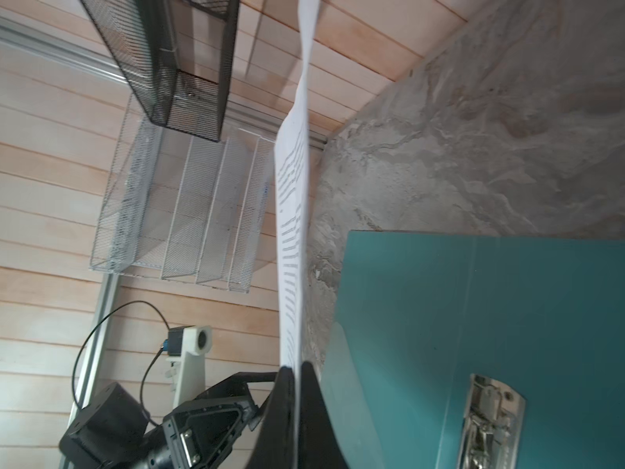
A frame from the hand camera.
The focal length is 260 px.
> Can you tell how far point (360, 371) is from the camera? I need it in cm.
36.5
> Can you tell how far point (73, 133) is from the camera? I need it in cm.
53.0
> Can you tell how far point (399, 260) is from the camera? I need it in cm.
33.9
> Can you tell how far point (149, 301) is from the camera? I need it in cm.
60.0
